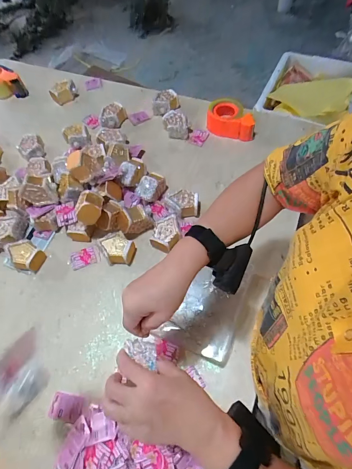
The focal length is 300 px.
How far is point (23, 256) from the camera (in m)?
0.693
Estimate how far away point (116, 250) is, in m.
0.678
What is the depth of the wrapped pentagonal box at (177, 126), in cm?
88.8
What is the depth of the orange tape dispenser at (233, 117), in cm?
87.0
